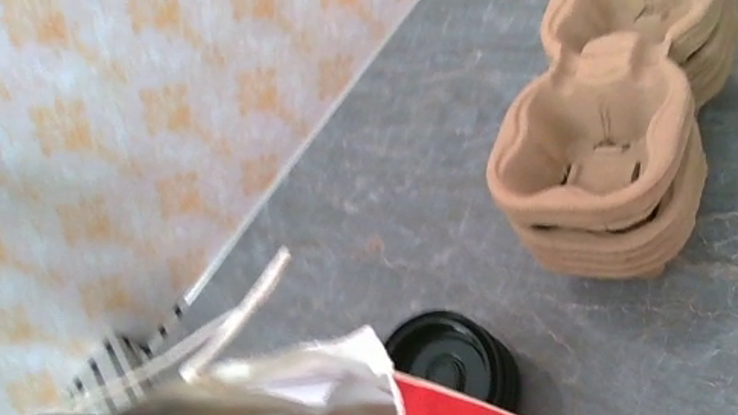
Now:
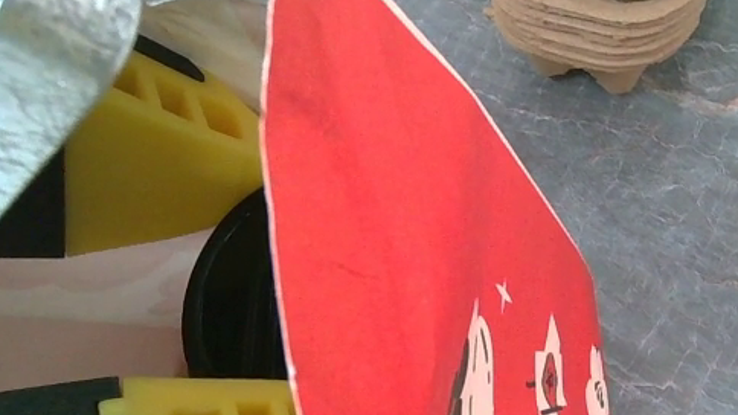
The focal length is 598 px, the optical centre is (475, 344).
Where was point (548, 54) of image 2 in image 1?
[574, 273]
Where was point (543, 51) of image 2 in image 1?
[570, 272]
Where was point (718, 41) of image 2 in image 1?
[736, 210]
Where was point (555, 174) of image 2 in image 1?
[610, 356]
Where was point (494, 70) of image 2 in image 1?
[548, 275]
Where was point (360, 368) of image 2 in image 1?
moved
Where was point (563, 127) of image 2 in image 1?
[611, 313]
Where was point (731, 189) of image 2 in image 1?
out of view
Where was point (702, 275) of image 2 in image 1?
out of view
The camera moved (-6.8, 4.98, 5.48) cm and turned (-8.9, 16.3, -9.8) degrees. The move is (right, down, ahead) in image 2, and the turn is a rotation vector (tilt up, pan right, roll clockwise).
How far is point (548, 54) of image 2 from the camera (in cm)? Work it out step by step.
Same point in image 1: (574, 273)
Lens distortion: small
Without the rotation = (574, 273) rotated by (8.9, -16.3, 9.8) degrees = (423, 181)
Disparity in y = 181 - 54 = 127 px
Pixels from centre = 181 - 344 = -163 px
Depth = (focal length * move down - pixels from centre * move ahead) / disparity = (598 * 4.98 - (-163) * 5.48) / 127 = (2978.04 - (-893.24)) / 127 = 3871.28 / 127 = 30.5 cm
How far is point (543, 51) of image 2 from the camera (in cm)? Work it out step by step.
Same point in image 1: (570, 272)
Lens distortion: small
Without the rotation = (570, 272) rotated by (8.9, -16.3, 9.8) degrees = (419, 179)
Disparity in y = 179 - 51 = 128 px
Pixels from centre = 179 - 344 = -165 px
Depth = (focal length * move down - pixels from centre * move ahead) / disparity = (598 * 4.98 - (-165) * 5.48) / 128 = (2978.04 - (-904.2)) / 128 = 3882.24 / 128 = 30.3 cm
